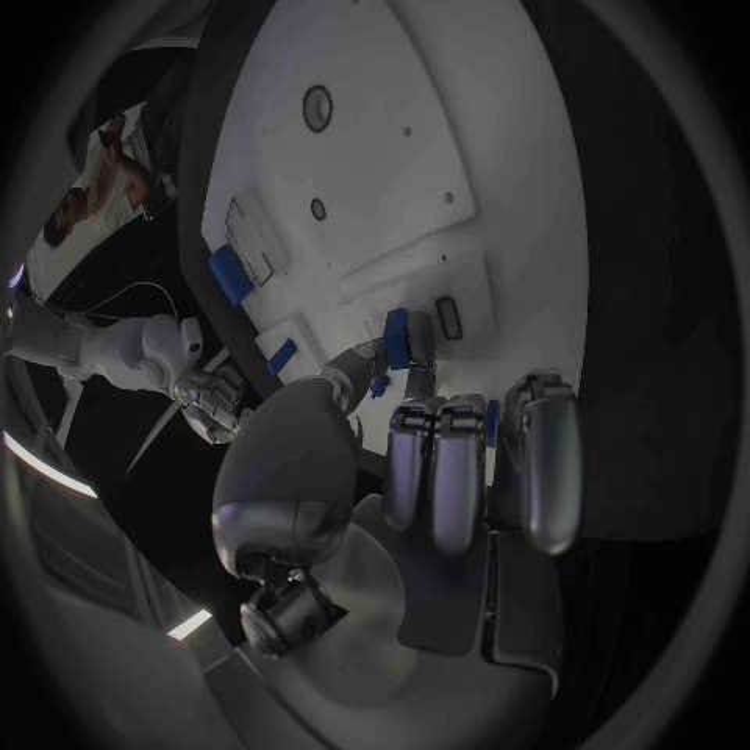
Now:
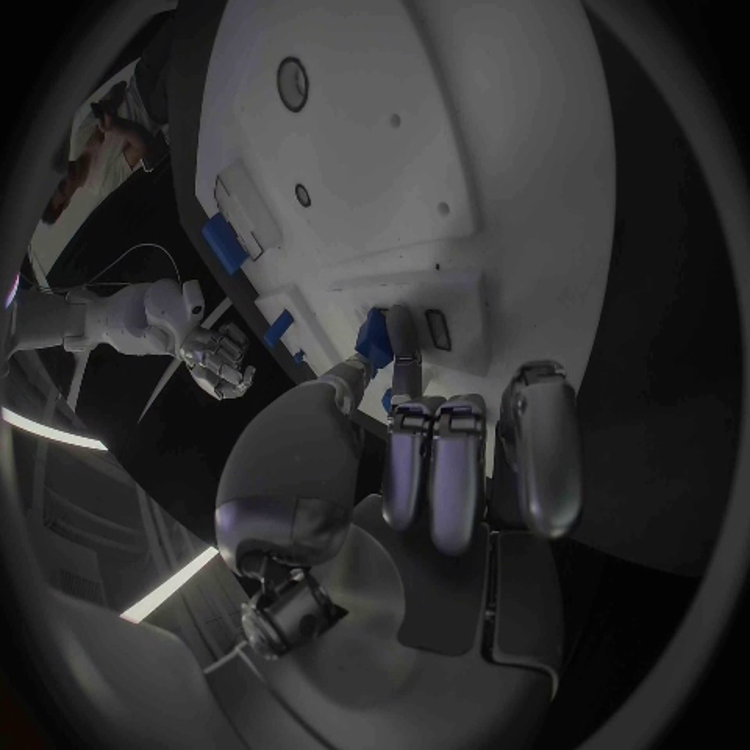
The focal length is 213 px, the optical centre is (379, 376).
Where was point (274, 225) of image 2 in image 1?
[283, 249]
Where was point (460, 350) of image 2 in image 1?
[471, 333]
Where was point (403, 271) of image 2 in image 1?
[412, 270]
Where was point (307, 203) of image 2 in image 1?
[322, 217]
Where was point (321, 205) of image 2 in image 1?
[335, 217]
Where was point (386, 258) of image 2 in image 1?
[396, 261]
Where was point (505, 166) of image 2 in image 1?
[493, 159]
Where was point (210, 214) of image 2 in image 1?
[214, 249]
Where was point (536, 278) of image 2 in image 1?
[530, 246]
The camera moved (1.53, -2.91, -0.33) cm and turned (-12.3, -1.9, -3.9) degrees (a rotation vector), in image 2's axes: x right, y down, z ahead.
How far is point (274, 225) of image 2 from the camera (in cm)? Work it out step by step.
Match in image 1: (283, 249)
Lens distortion: too large to triangulate
Depth ≈ 15.1 cm
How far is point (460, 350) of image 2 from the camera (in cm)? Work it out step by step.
Match in image 1: (471, 333)
Lens distortion: small
Without the rotation = (471, 333) rotated by (12.3, 1.9, 3.9) degrees = (491, 289)
Shift in y = 289 - 350 = -61 px
Pixels from centre = 289 - 376 = -87 px
Depth = (focal length · move down - pixels from centre · move ahead) / shift = (213 · (-2.91) - (-87) · (-0.33)) / (-61) = (-619.83 - 28.71) / (-61) = -648.54 / (-61) = 10.6 cm
